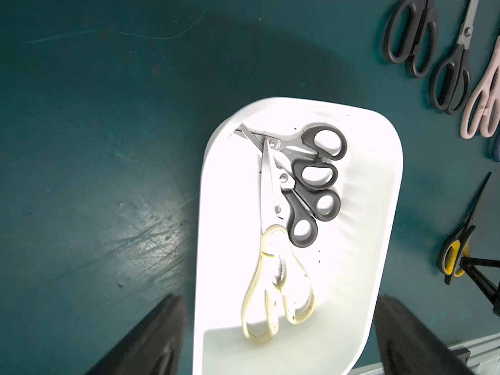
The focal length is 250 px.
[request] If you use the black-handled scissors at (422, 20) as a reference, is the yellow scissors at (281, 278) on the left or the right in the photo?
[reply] left
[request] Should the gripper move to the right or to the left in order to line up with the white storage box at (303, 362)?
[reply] right
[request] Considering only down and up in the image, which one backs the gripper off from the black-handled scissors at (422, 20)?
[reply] down
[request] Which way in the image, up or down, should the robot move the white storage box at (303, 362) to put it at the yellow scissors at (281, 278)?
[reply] up
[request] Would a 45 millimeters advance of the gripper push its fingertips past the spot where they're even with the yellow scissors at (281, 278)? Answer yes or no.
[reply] no
